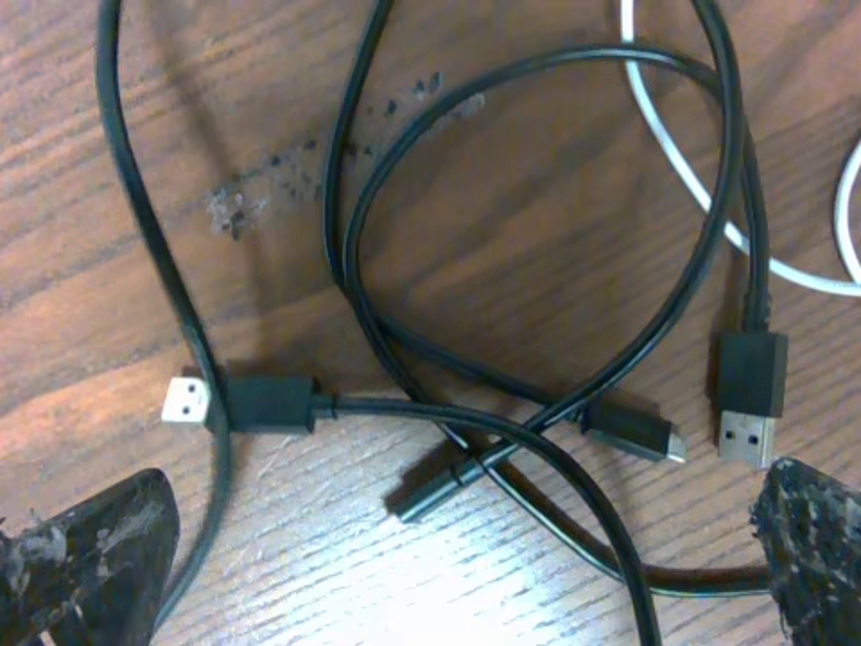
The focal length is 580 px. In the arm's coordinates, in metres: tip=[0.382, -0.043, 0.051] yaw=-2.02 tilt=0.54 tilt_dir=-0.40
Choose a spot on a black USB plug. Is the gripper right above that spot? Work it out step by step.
Black USB plug: pixel (752, 350)
Spot straight below the gripper: (460, 482)
Offset right in the picture ≈ 0.073 m
Offset up in the picture ≈ 0.033 m
Picture right, in the arm's axes = (cos(yaw), sin(yaw)) = (cos(-2.02), sin(-2.02)) = (-0.434, -0.901)
Picture up, in the arm's axes = (-sin(yaw), cos(yaw)) = (0.901, -0.434)
Move = offset right * picture right + offset up * picture up = 0.073 * (-0.434, -0.901) + 0.033 * (0.901, -0.434) = (-0.002, -0.080) m
Goal = tip + move = (0.382, -0.043) + (-0.002, -0.080) = (0.380, -0.123) m
Distance to move = sqrt((-0.002)^2 + (-0.080)^2) = 0.080 m
Lined up (within 0.02 m)? 0.080 >= 0.02, so no
